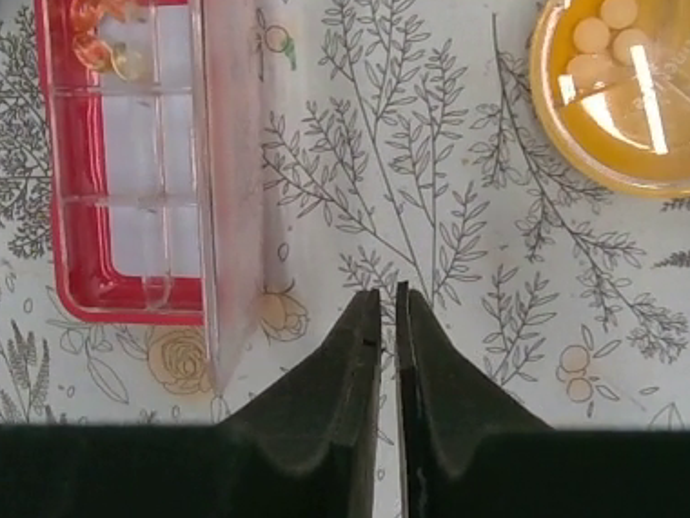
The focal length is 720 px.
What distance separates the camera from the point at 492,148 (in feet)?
0.717

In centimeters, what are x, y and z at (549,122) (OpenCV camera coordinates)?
(5.8, -3.9, 19.8)

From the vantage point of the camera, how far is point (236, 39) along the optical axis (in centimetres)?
21.0

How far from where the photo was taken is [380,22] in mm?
218

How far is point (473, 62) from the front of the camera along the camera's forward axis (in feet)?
0.703

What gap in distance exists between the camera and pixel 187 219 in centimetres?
23.9

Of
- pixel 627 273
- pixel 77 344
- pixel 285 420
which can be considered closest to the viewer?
pixel 285 420

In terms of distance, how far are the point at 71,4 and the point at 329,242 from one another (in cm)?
11.2

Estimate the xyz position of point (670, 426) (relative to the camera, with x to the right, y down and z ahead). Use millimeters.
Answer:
(104, 53, 224)

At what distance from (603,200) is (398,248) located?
0.066 metres

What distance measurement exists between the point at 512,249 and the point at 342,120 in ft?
0.223

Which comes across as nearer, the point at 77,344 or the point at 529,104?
the point at 529,104

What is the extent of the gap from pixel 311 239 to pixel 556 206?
8.0 cm

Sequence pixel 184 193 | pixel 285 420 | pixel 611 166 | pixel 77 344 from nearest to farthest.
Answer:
pixel 285 420 < pixel 611 166 < pixel 184 193 < pixel 77 344

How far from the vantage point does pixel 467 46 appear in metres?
0.214

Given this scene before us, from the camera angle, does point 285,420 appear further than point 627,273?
No

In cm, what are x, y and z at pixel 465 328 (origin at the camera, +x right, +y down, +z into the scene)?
(3.9, 2.2, 23.2)

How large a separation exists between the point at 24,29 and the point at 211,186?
0.407ft

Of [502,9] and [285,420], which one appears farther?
[502,9]

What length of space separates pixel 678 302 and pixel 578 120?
2.63 inches

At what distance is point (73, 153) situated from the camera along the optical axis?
0.779 feet

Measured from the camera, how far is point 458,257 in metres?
0.228

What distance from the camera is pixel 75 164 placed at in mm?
239
